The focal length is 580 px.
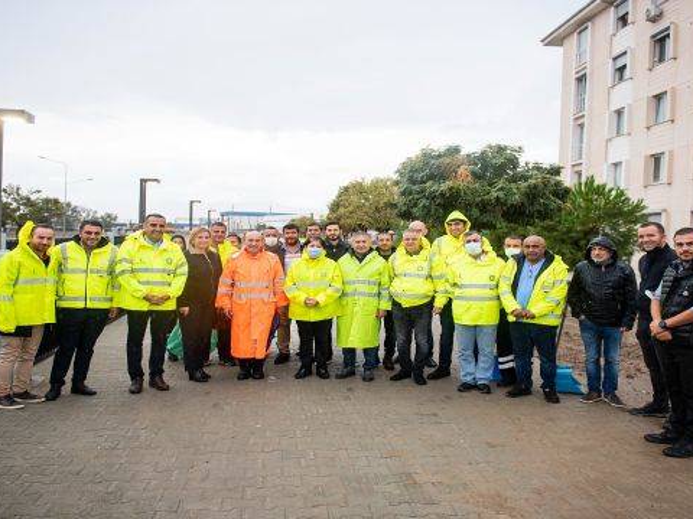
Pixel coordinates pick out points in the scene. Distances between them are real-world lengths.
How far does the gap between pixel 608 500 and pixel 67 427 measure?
4.54m

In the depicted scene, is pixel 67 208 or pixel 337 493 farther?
pixel 67 208

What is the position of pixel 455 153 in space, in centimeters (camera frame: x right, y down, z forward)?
(410, -399, 2174)

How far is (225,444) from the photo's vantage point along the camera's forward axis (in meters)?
4.92

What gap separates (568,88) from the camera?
30.3 m

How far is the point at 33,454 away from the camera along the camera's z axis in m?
4.68

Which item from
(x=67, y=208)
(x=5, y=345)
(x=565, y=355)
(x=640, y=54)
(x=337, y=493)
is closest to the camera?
(x=337, y=493)

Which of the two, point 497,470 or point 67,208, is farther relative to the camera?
point 67,208

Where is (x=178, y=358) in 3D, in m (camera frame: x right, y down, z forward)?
(-2.37, 1.40, 8.31)

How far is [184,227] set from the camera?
75.0 meters

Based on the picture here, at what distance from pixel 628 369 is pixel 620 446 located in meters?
3.79

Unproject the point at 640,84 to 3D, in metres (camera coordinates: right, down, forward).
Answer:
(12.58, -7.51, 24.47)

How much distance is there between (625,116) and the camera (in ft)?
83.5

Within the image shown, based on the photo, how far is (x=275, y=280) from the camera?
7394 millimetres

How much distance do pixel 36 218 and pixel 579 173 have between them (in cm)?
3720

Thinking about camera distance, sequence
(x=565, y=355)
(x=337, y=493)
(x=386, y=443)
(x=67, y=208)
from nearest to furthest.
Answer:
1. (x=337, y=493)
2. (x=386, y=443)
3. (x=565, y=355)
4. (x=67, y=208)

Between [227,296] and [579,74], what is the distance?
27538 millimetres

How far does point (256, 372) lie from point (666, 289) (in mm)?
4674

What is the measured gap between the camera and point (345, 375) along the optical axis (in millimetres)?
7365

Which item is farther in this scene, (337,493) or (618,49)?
(618,49)

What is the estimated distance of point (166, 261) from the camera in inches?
259

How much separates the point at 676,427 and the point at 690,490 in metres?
1.00

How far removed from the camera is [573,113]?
29.7 m
